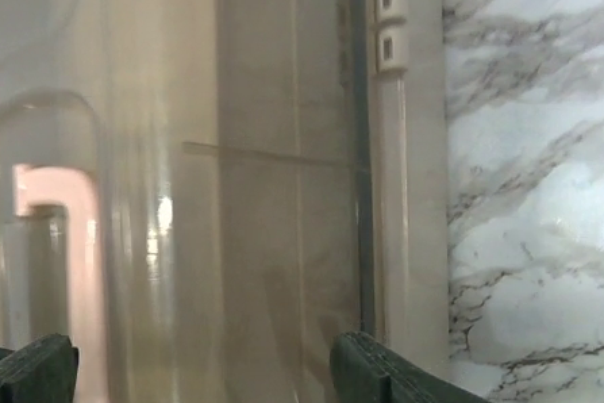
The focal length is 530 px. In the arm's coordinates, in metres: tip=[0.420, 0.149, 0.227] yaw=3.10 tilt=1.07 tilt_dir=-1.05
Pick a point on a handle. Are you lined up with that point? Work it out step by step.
Handle: at (38, 185)
Spot straight below the gripper: (396, 310)
Error right in the picture ~ -0.089 m
Error up in the picture ~ 0.052 m
Picture right, in the arm's axes = (cos(yaw), sin(yaw)) = (cos(3.10), sin(3.10)) = (-0.999, 0.042)
Picture up, in the arm's axes = (-sin(yaw), cos(yaw)) = (-0.042, -0.999)
Move = error right * picture right + error up * picture up = -0.089 * (-0.999, 0.042) + 0.052 * (-0.042, -0.999) = (0.087, -0.056) m
Target = tip + move = (0.420, 0.149) + (0.087, -0.056) = (0.507, 0.093) m
Distance to move = sqrt(0.087**2 + (-0.056)**2) = 0.103 m
Lined up (within 0.02 m)? 0.103 >= 0.02, so no
